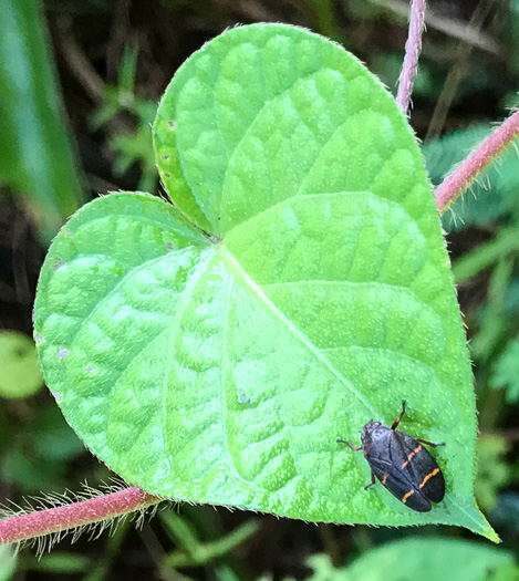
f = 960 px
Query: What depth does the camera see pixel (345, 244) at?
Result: approx. 8.0 cm
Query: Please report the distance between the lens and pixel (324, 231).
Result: approx. 8.1 cm
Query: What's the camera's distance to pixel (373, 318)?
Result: approx. 7.9 cm
